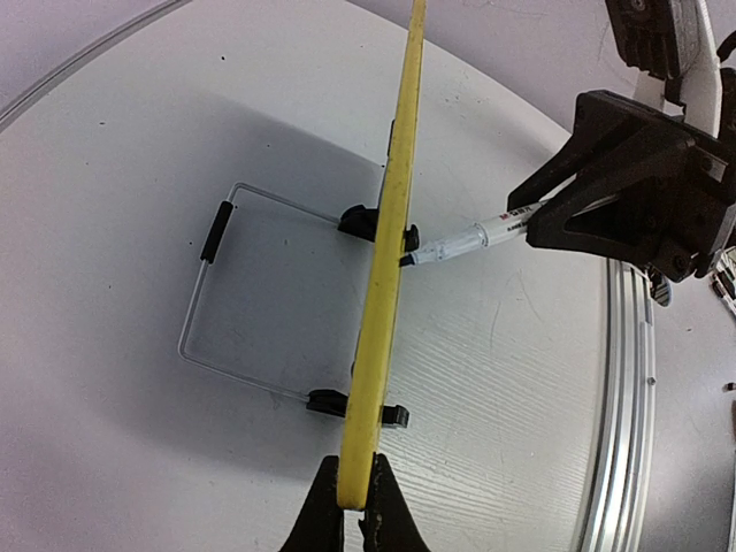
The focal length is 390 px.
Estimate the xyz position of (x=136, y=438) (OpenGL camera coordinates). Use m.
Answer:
(-0.149, -0.114, -0.217)

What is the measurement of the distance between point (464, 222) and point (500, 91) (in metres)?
0.33

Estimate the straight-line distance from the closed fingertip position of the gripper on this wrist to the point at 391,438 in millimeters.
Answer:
199

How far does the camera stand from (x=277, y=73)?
0.42 metres

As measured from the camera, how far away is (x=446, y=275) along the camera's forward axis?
36.2 centimetres

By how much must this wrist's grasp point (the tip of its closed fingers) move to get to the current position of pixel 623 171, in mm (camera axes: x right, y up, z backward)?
(105, 91, -35)

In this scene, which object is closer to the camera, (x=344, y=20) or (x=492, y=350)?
(x=492, y=350)

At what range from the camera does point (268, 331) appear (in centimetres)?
28.5

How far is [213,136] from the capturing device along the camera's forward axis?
1.151ft

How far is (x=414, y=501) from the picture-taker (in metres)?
0.26

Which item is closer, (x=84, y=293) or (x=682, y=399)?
(x=84, y=293)

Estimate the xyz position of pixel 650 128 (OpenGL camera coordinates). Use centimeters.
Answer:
(12.7, 6.2, -13.0)

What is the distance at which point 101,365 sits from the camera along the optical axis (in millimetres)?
231

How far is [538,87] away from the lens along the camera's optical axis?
595mm

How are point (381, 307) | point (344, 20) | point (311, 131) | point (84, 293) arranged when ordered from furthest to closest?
point (344, 20)
point (311, 131)
point (84, 293)
point (381, 307)

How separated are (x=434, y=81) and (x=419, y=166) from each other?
194 mm

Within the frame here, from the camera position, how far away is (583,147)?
0.15 m

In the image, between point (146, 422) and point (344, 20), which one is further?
point (344, 20)

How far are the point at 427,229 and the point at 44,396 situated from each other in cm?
36.2

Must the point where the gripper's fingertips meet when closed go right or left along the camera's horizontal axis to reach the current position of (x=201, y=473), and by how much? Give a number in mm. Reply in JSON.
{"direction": "left", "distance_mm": 105}

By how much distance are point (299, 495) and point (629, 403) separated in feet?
1.21

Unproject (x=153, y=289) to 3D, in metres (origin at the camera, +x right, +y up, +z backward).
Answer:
(-0.155, -0.015, -0.268)

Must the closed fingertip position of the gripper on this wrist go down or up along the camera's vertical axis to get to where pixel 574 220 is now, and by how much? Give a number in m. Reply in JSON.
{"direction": "up", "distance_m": 0.073}

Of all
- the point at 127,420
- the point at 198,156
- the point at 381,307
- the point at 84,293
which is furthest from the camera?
the point at 198,156

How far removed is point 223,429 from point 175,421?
3.4 cm

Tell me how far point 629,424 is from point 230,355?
0.42 m

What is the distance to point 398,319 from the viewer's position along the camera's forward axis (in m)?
0.32
